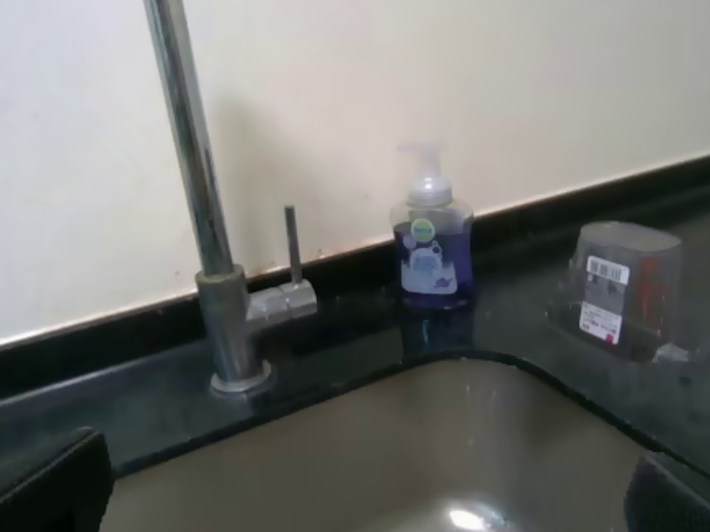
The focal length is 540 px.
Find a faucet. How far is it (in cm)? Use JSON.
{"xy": [242, 312], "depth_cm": 41.2}
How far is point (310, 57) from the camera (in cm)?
49.9
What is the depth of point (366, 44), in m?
0.521
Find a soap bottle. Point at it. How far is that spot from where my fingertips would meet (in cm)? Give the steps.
Where the fingertips would meet: at (370, 473), depth: about 9.7 cm
Soap bottle: at (430, 216), depth: about 51.5 cm
Ahead = object depth - fingertip depth = 51.5 - 9.7 = 41.8 cm
Right of the fingertips: about 5.9 cm
Down from the fingertips: about -10.0 cm
Straight-line distance = sqrt(ahead^2 + right^2 + down^2) = sqrt(41.8^2 + 5.9^2 + (-10.0)^2) = 43.4 cm
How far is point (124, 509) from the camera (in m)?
0.367
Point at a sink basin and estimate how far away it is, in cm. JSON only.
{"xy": [448, 472], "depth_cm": 50.1}
